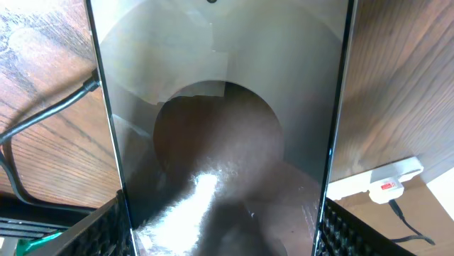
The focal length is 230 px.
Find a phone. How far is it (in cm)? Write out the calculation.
Pixel: (221, 70)
Edges: (110, 127), (336, 127)
Apparent span = 336 - 110 = 226 px
Actual span ≈ 7.7 cm
Depth = focal length · actual span / apparent span = 230 · 7.7 / 226 = 7.8 cm
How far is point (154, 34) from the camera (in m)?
0.07
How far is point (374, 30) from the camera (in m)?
0.15
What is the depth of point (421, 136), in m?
0.36
